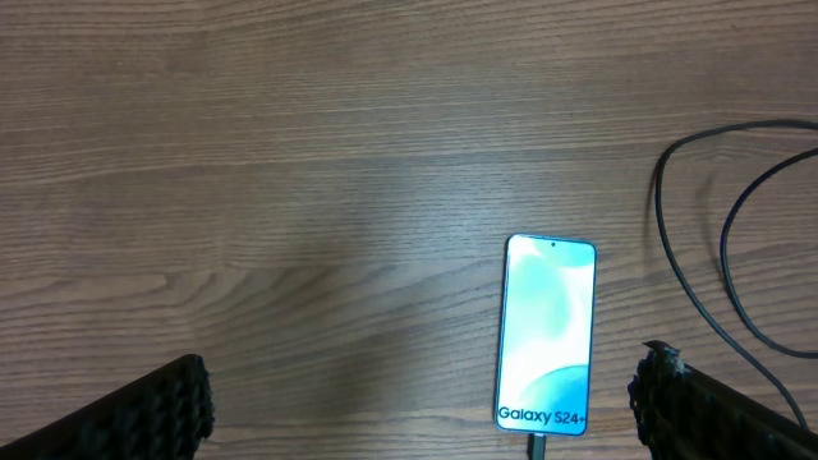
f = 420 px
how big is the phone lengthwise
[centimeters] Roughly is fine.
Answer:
16 cm.
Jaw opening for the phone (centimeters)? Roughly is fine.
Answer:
7 cm.
